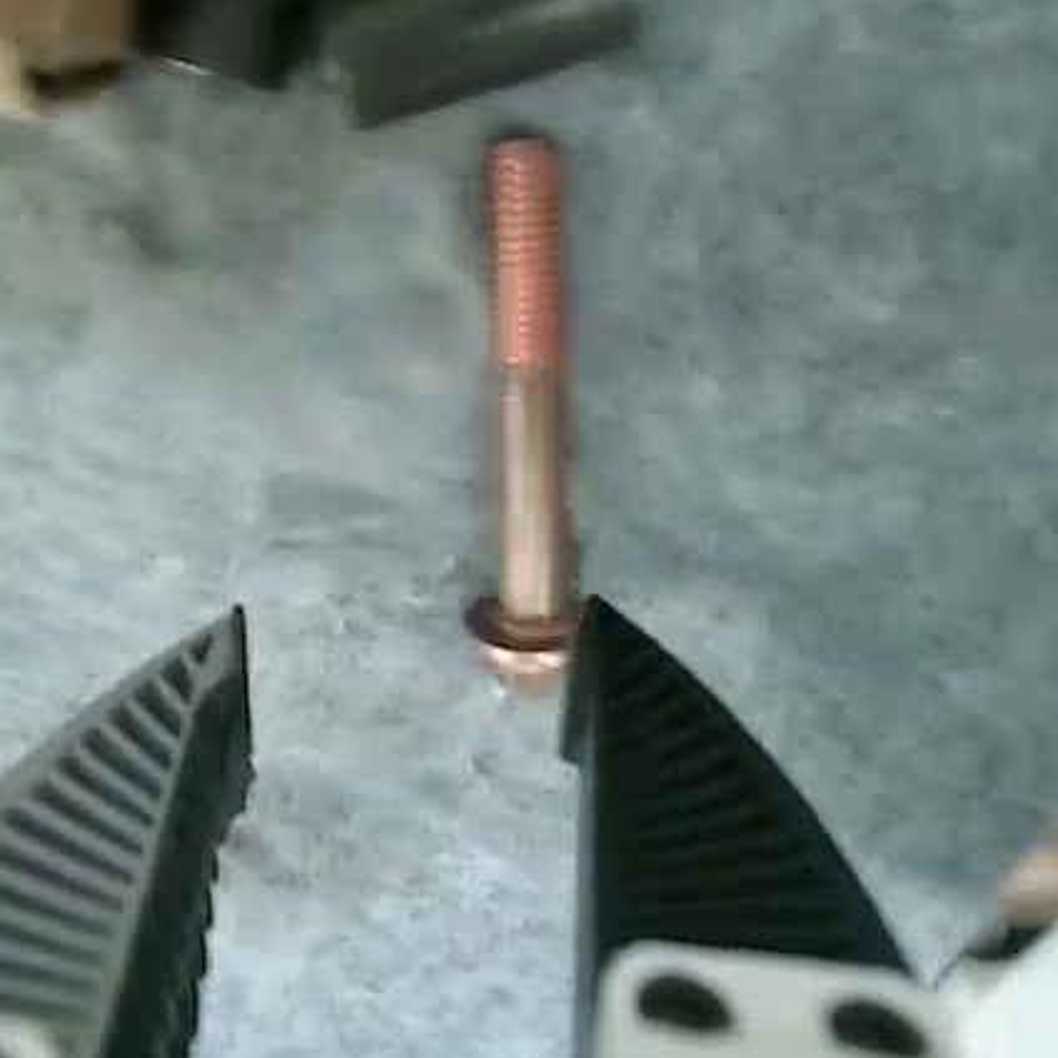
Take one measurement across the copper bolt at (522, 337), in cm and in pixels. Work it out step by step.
Real span ≈ 8.5 cm
Edges: (522, 135), (522, 674)
Span in the image = 674 - 135 = 539 px
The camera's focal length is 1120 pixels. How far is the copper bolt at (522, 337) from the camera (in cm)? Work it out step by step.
Depth = focal length × real span / span in the image = 1120 × 8.5 / 539 = 17.7 cm
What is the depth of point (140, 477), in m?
0.19
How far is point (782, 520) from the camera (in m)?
0.18
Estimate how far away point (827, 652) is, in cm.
19.4
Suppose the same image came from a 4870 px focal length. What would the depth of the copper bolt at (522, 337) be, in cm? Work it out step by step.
Depth = focal length × real span / span in the image = 4870 × 8.5 / 539 = 76.8 cm
